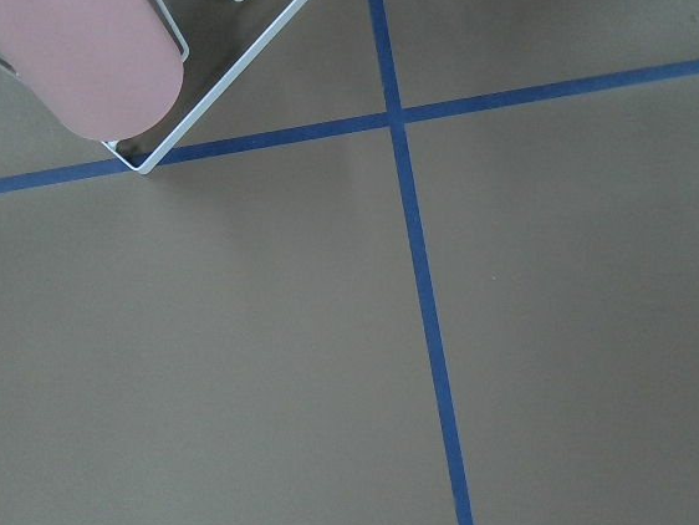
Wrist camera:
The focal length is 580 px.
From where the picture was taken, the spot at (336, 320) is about 14.9 inches away.
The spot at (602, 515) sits 14.8 inches from the camera.
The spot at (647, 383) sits 14.9 inches from the camera.
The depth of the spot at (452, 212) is 15.0 inches.
